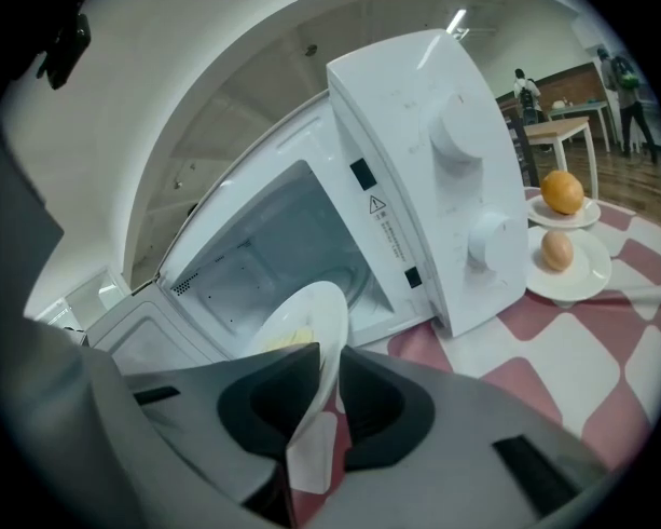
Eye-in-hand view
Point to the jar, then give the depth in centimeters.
I can't see the jar here.
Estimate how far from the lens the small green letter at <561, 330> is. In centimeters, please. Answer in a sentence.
No small green letter in view, so I can't say.
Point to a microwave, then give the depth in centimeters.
<440, 170>, 7.2 centimetres
